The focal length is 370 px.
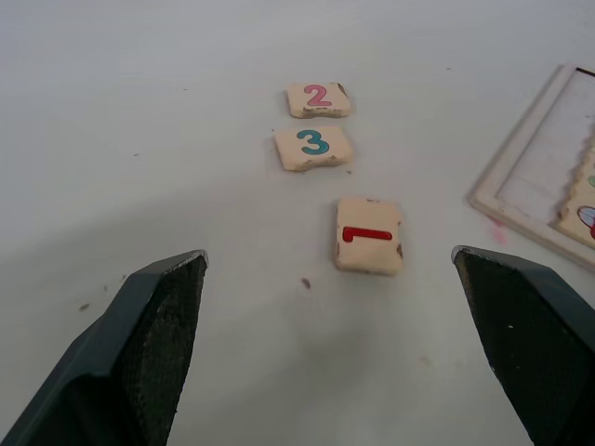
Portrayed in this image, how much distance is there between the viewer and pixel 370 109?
218mm

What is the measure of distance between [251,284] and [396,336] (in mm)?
56

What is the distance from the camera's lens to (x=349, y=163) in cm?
18.7

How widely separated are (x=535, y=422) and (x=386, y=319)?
0.07 meters

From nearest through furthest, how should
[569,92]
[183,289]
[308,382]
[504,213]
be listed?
[183,289] < [308,382] < [504,213] < [569,92]

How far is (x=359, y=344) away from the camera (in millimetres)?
128

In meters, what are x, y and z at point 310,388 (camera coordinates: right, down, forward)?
(0.004, 0.053, 0.117)

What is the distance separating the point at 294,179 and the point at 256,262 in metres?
0.05

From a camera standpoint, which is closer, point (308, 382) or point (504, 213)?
point (308, 382)

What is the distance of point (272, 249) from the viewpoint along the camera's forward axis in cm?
15.0

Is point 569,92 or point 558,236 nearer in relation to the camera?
point 558,236

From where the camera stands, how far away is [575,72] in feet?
0.88

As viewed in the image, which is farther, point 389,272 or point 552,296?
point 389,272

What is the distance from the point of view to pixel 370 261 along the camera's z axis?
0.15 metres

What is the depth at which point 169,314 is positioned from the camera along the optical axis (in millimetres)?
74

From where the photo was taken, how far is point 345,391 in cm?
11.7

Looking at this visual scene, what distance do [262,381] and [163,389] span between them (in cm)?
5.2

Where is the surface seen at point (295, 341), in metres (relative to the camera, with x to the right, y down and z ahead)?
(-0.001, 0.041, 0.126)

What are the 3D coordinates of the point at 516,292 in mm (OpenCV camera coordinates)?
(45, 15, 75)

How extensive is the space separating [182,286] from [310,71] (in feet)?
0.64

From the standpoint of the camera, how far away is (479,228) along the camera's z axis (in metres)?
0.17

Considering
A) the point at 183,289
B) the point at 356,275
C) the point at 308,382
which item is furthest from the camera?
the point at 356,275

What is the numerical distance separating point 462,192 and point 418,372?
0.316 feet
